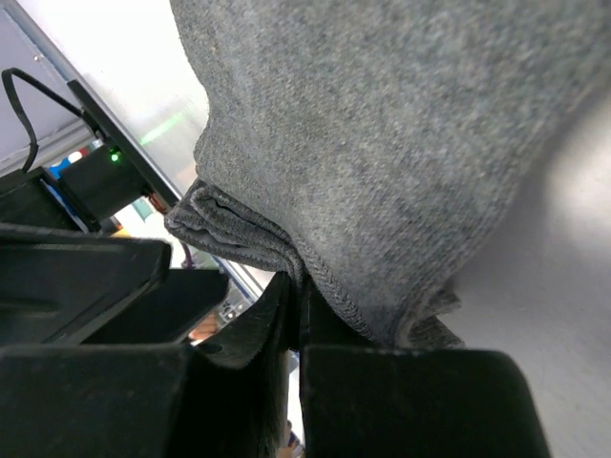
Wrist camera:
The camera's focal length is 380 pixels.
The distance from the camera to pixel (414, 85) is 5.8 cm.
Depth comparison of pixel (134, 149) and pixel (284, 307): the farther is pixel (134, 149).
Of pixel (38, 276) and pixel (289, 111), the one in front from the camera's view is pixel (289, 111).
